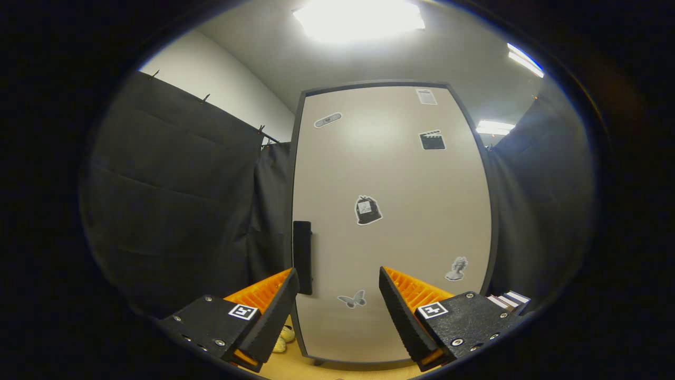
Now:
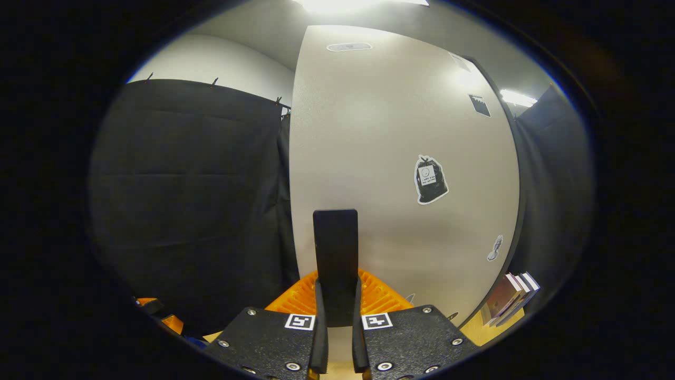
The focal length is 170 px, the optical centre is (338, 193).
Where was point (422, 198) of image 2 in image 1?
[360, 221]
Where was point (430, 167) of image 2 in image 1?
[367, 202]
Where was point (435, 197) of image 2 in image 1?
[370, 221]
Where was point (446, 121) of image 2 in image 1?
[384, 171]
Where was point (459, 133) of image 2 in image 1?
[392, 179]
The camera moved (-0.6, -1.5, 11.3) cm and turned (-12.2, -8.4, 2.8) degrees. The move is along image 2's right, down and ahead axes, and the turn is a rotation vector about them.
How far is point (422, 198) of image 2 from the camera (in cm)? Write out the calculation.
Same point in image 1: (360, 221)
Lens distortion: too large to triangulate
Depth by eye ≈ 16.0 cm
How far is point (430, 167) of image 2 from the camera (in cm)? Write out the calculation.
Same point in image 1: (367, 202)
Lens distortion: too large to triangulate
Depth by eye ≈ 15.7 cm
